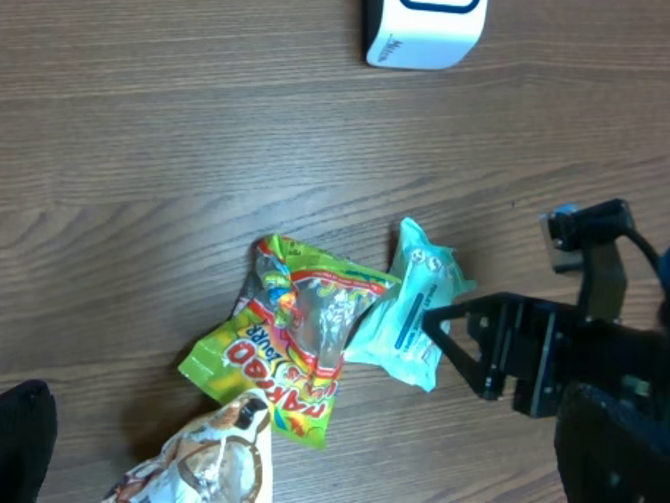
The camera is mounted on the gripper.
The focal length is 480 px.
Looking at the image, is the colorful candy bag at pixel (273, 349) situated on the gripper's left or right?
left
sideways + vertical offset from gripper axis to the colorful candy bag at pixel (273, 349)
left by 2.1cm and down by 16.5cm
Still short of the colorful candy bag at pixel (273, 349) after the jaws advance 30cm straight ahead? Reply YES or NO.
NO
